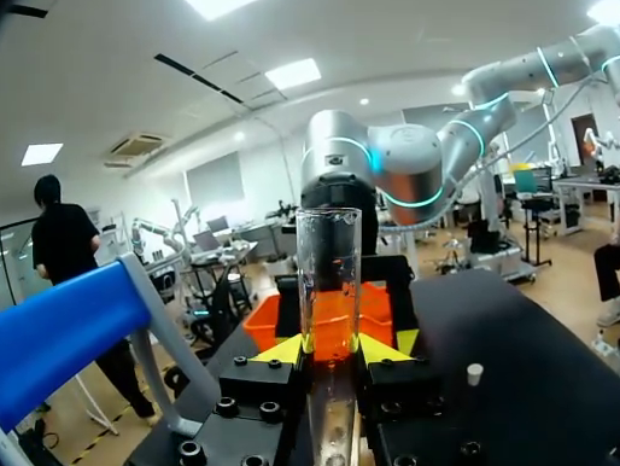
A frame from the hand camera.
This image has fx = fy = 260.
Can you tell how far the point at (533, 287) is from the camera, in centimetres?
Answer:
146.9
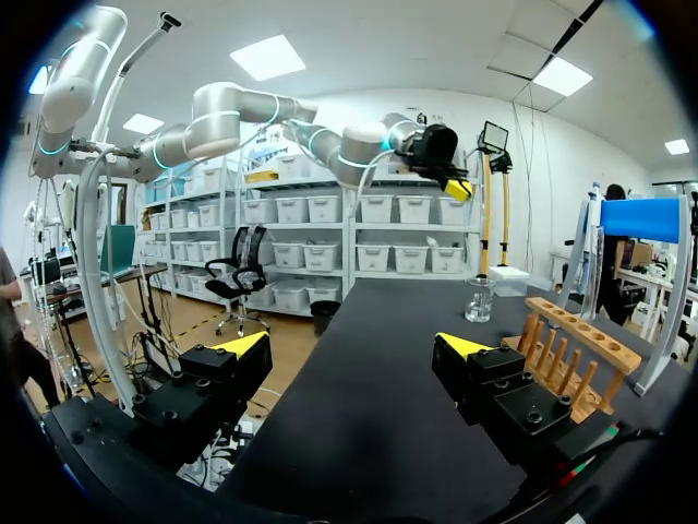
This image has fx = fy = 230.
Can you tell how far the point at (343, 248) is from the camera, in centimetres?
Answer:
200.6
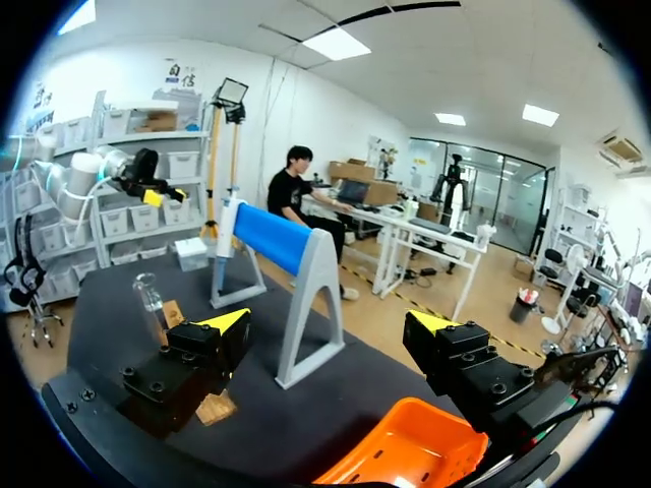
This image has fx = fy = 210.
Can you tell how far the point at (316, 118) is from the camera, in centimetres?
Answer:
299.6
